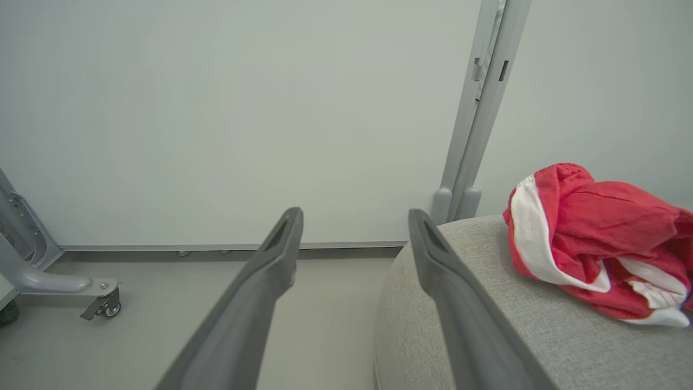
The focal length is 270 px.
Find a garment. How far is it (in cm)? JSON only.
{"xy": [600, 239], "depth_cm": 19.3}
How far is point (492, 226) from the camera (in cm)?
31.8
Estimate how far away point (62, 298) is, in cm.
61.0
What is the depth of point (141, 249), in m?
0.67
